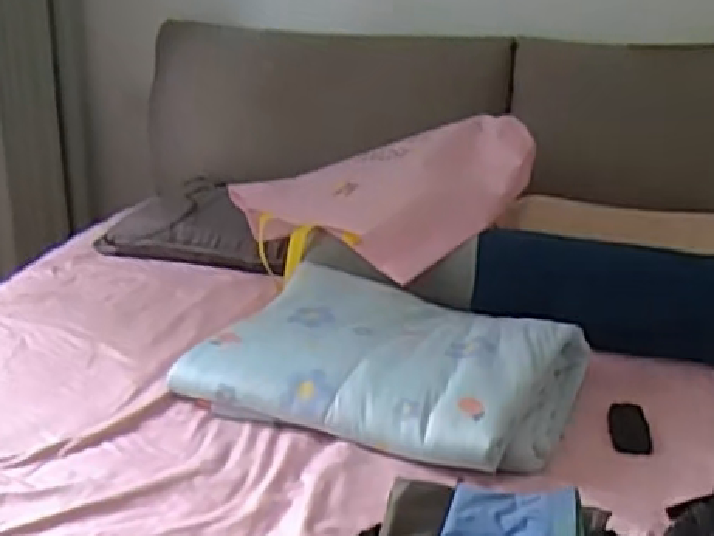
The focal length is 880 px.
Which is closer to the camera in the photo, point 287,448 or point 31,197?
point 287,448

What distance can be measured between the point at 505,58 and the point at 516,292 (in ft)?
2.657

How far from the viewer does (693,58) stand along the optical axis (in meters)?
1.990

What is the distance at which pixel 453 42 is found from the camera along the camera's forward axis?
2108 mm

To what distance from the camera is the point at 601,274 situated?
151.2cm

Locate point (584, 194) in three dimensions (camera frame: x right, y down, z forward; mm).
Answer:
(551, -178, 2117)

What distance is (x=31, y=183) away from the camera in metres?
2.239

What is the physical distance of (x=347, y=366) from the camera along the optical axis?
1.219 m

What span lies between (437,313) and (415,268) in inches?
4.71

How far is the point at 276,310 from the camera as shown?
1413 millimetres

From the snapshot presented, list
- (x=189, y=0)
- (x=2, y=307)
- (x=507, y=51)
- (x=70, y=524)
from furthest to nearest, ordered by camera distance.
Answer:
(x=189, y=0) → (x=507, y=51) → (x=2, y=307) → (x=70, y=524)

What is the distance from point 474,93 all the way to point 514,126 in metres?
0.504

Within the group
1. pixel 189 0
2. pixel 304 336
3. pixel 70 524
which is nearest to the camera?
pixel 70 524

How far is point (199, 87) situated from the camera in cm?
221.4

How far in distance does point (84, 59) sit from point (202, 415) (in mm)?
1367

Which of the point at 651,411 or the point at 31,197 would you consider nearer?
the point at 651,411

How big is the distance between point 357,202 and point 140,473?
2.262 ft

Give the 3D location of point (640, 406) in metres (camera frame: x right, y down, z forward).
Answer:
(0.417, 0.204, 1.285)

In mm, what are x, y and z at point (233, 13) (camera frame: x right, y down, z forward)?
(-339, -697, 2422)

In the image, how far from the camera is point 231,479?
1.085 m

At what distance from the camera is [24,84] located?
215.2cm

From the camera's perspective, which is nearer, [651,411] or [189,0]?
[651,411]

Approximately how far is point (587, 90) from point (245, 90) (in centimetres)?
83.8
